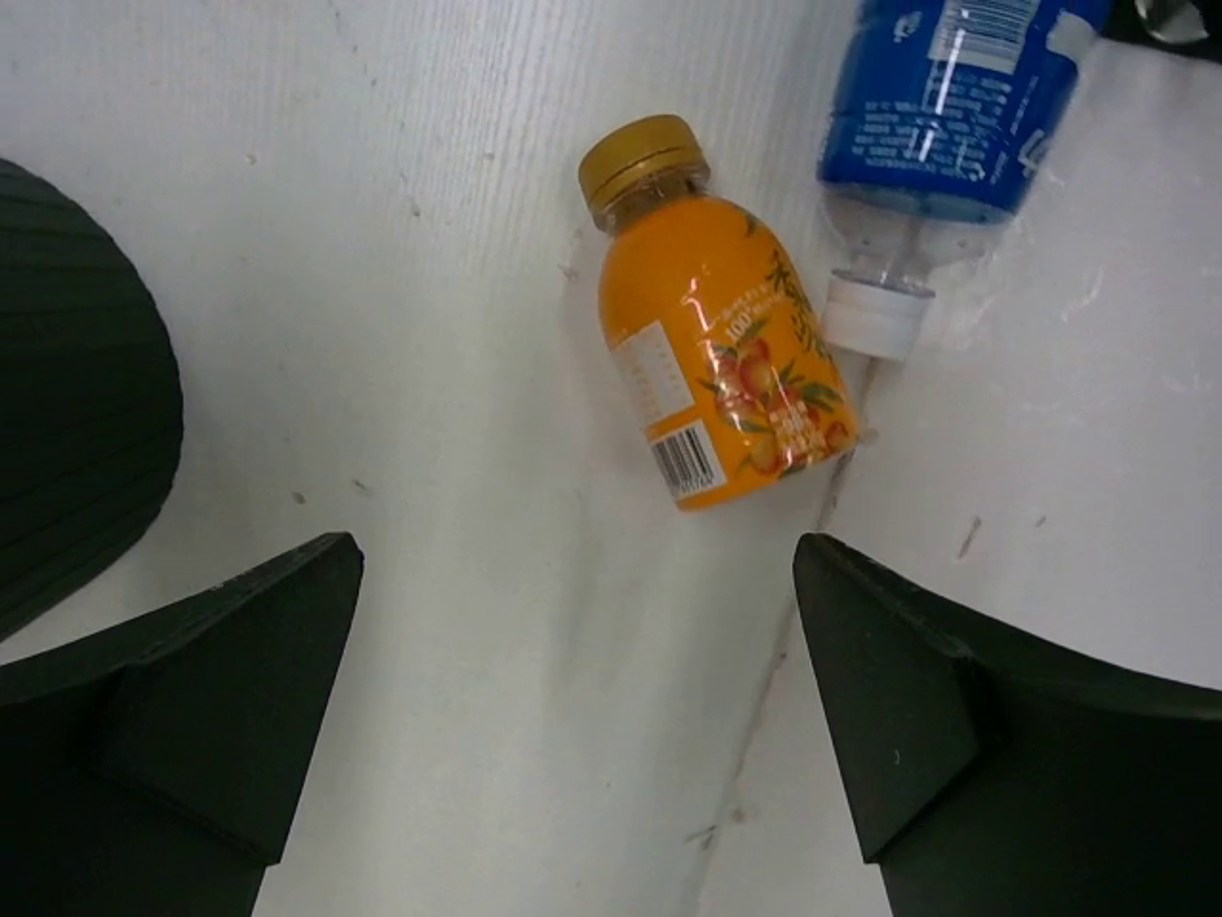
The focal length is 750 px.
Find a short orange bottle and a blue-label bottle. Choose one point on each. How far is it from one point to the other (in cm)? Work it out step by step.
Short orange bottle: at (716, 375), depth ≈ 21.2 cm
Blue-label bottle: at (949, 96), depth ≈ 19.3 cm
Offset in the image plane ≈ 9.2 cm
Depth offset = 21.2 − 19.3 = 1.9 cm
Straight-line distance = √(offset in the image plane² + depth offset²) = √(9.2² + 1.9²) = 9.4 cm
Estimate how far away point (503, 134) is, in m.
0.260
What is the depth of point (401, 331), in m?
0.282
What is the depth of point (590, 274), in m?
0.271
